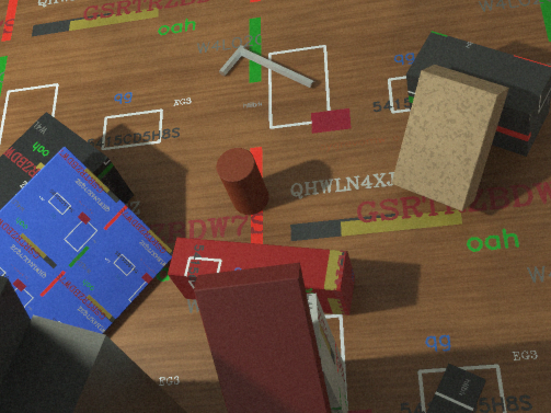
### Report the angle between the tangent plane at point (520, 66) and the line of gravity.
90°

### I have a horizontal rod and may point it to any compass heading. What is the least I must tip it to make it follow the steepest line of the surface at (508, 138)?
90°

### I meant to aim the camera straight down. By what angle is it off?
31°

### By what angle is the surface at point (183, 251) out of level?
0°

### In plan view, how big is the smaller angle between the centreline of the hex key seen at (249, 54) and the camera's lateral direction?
36°

